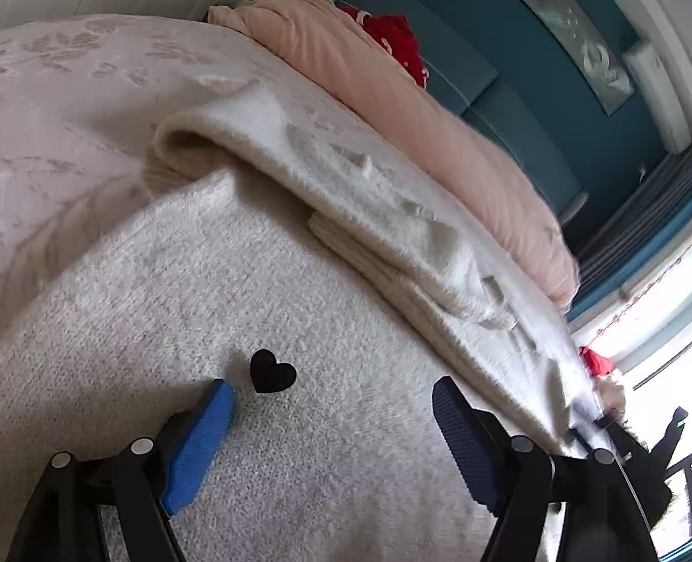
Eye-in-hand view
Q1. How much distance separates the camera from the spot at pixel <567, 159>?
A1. 1.491 metres.

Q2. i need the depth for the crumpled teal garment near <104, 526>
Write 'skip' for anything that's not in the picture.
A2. skip

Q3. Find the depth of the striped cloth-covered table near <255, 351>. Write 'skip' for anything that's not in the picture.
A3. skip

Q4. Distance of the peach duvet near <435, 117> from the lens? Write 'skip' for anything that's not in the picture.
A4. 0.705 metres.

